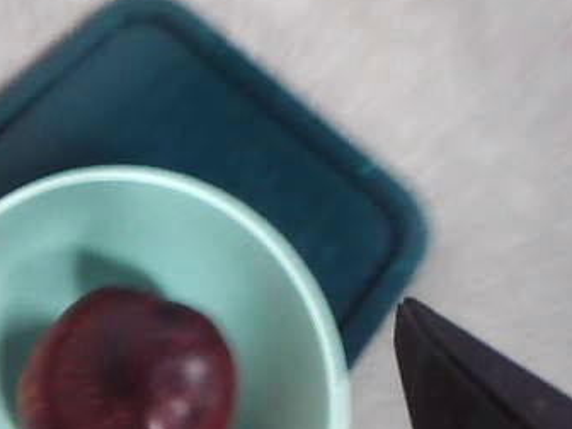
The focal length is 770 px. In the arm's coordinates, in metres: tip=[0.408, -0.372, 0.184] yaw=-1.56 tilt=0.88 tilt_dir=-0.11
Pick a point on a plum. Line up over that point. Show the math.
Plum: at (125, 399)
Going straight down, the gripper lands at: (138, 423)
Gap right in the image ≈ -0.004 m
Gap up in the image ≈ 0.006 m
Image right, in the arm's axes = (cos(yaw), sin(yaw)) = (cos(-1.56), sin(-1.56)) = (0.011, -1.000)
Image up, in the arm's axes = (-sin(yaw), cos(yaw)) = (1.000, 0.011)
Move = gap right · image right + gap up · image up = -0.004 · (0.011, -1.000) + 0.006 · (1.000, 0.011) = (0.006, 0.004) m
New position = tip + move = (0.408, -0.372) + (0.006, 0.004) = (0.414, -0.368) m
Distance to move = √(0.006² + 0.004²) = 0.007 m
Lined up already (within 0.02 m)? 0.007 < 0.02, so yes
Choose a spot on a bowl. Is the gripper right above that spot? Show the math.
Bowl: at (291, 412)
Going straight down, the gripper lands at: (138, 423)
Gap right in the image ≈ 0.047 m
Gap up in the image ≈ 0.007 m
Image right, in the arm's axes = (cos(yaw), sin(yaw)) = (cos(-1.56), sin(-1.56)) = (0.011, -1.000)
Image up, in the arm's axes = (-sin(yaw), cos(yaw)) = (1.000, 0.011)
Move = gap right · image right + gap up · image up = 0.047 · (0.011, -1.000) + 0.007 · (1.000, 0.011) = (0.008, -0.047) m
New position = tip + move = (0.408, -0.372) + (0.008, -0.047) = (0.416, -0.419) m
Distance to move = √(0.008² + (-0.047)²) = 0.048 m
Lined up (within 0.02 m)? 0.048 ≥ 0.02, so no
